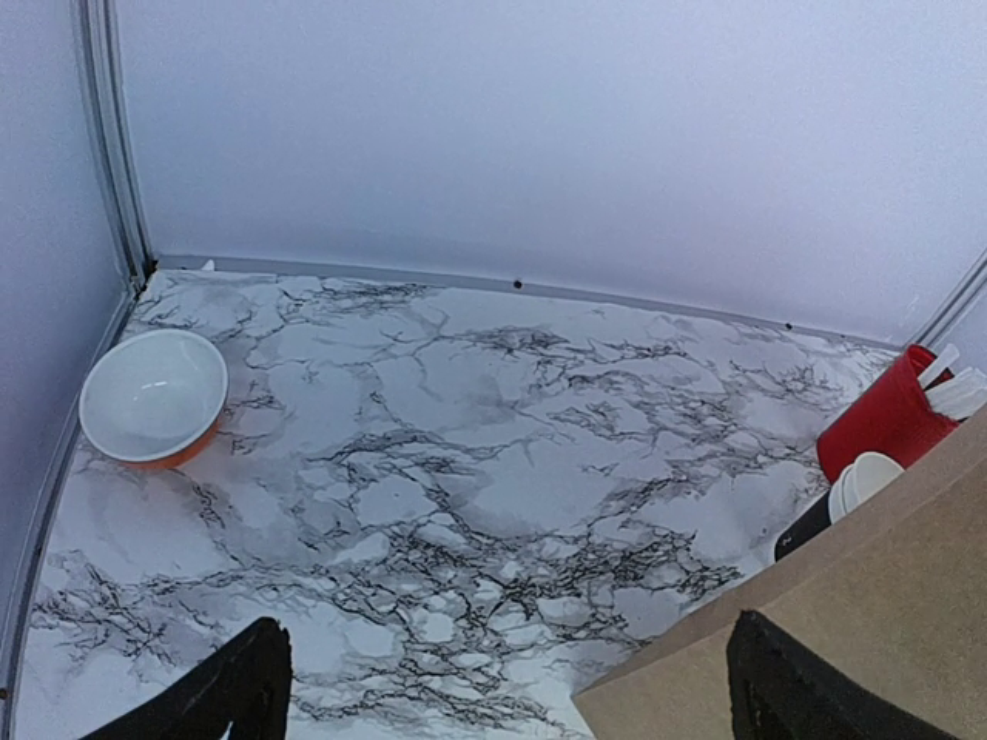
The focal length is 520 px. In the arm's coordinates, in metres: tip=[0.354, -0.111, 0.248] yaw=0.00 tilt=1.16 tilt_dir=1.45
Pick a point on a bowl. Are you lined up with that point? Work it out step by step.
Bowl: at (151, 400)
Spot straight below the gripper: (414, 718)
Gap right in the image ≈ -0.227 m
Gap up in the image ≈ 0.193 m
Image right, in the arm's axes = (cos(yaw), sin(yaw)) = (cos(0.00), sin(0.00)) = (1.000, 0.000)
Image up, in the arm's axes = (-sin(yaw), cos(yaw)) = (0.000, 1.000)
Move = gap right * image right + gap up * image up = -0.227 * (1.000, 0.000) + 0.193 * (0.000, 1.000) = (-0.227, 0.193) m
Target = tip + move = (0.354, -0.111) + (-0.227, 0.193) = (0.127, 0.082) m
Distance to move = sqrt((-0.227)^2 + 0.193^2) = 0.298 m
Lined up (within 0.02 m)? 0.298 >= 0.02, so no
